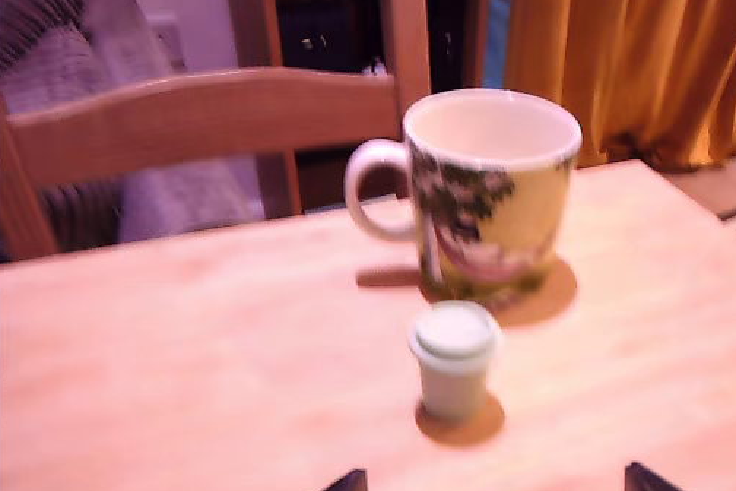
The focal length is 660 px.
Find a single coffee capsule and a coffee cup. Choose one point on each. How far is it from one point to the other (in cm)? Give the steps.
Single coffee capsule: at (454, 357), depth ≈ 24.5 cm
Coffee cup: at (487, 189), depth ≈ 28.4 cm
Gap in the image plane ≈ 7.3 cm
Depth gap = 28.4 − 24.5 = 3.9 cm
Total distance = √(gap in the image plane² + depth gap²) = √(7.3² + 3.9²) = 8.3 cm
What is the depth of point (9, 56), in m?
0.795
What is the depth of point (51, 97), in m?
0.730
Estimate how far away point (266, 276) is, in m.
0.342
